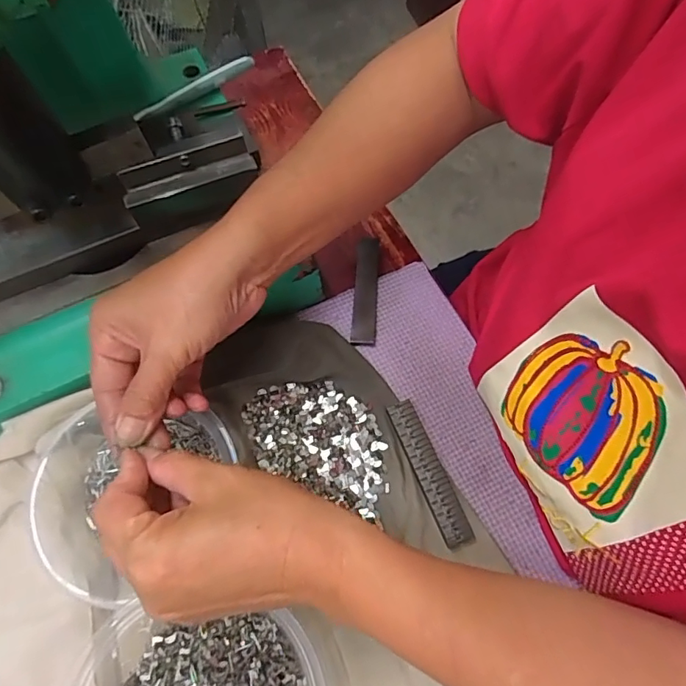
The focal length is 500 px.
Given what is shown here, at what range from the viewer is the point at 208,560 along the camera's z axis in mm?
210

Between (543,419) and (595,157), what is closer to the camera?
(595,157)

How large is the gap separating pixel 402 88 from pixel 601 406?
219 mm

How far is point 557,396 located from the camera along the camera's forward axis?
0.275 metres

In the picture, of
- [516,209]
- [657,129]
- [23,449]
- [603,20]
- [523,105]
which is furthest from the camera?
[516,209]

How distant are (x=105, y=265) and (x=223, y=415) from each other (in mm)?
133

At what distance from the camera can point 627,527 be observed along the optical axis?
236 millimetres

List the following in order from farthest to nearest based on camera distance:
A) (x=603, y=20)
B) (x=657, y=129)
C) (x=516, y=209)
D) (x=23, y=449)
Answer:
(x=516, y=209) → (x=23, y=449) → (x=603, y=20) → (x=657, y=129)

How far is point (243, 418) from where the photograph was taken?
0.358 metres

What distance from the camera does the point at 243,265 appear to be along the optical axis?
0.270 meters

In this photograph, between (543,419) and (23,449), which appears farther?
(23,449)

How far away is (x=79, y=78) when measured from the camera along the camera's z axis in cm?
36.2

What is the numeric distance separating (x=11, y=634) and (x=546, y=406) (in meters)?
0.353

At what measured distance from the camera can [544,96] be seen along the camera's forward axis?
10.64 inches

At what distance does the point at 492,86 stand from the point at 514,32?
3.1cm

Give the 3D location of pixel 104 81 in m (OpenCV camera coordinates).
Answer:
(-0.181, -0.198, 0.375)

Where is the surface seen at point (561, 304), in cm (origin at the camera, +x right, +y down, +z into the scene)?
(11.3, -2.0, 25.4)

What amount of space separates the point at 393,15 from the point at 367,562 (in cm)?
196.7

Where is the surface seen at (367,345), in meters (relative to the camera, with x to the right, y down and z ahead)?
(0.020, 0.001, 0.386)

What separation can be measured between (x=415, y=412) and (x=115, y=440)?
193mm

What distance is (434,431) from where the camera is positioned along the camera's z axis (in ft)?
1.191

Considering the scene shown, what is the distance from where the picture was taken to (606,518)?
24.9 cm

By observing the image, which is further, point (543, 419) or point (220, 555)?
point (543, 419)
